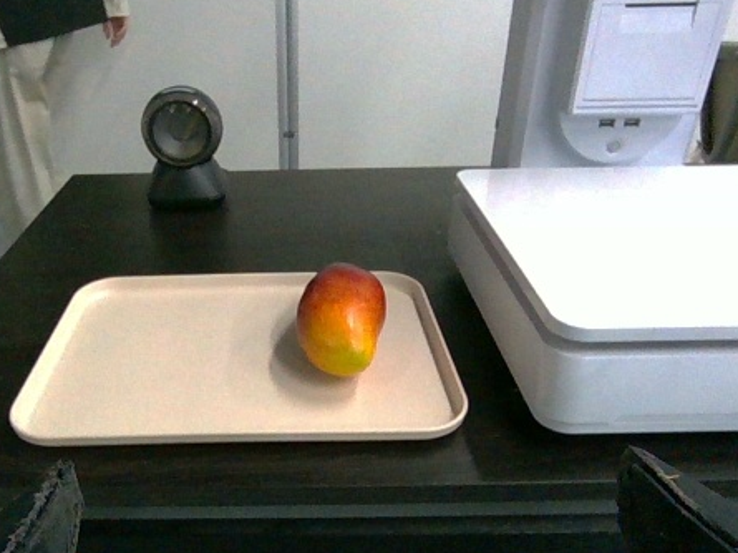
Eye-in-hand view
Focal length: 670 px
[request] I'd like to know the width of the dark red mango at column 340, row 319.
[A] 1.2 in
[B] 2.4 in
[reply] [B]
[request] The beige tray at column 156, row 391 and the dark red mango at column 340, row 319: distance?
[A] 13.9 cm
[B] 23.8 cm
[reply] [A]
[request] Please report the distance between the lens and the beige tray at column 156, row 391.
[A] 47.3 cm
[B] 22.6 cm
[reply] [A]
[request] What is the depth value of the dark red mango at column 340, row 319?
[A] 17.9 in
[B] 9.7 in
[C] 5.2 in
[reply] [A]
